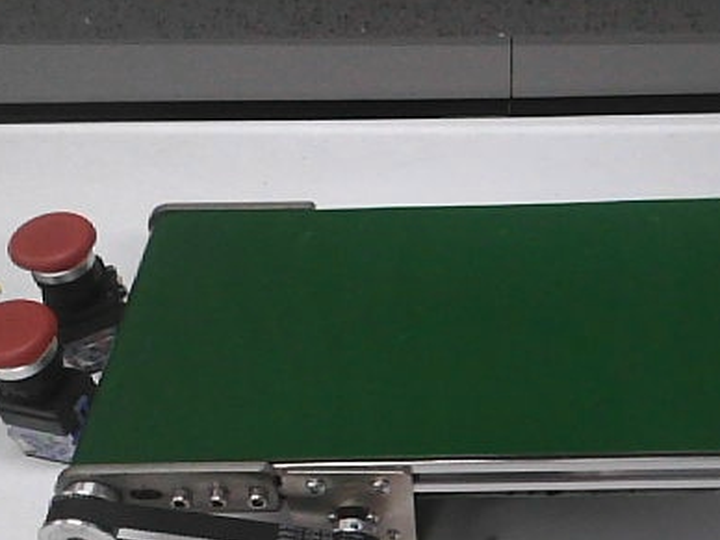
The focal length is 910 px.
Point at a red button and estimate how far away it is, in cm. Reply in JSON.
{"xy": [58, 240], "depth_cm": 41.7}
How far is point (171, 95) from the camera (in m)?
0.61
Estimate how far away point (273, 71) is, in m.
0.59
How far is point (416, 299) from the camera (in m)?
0.40
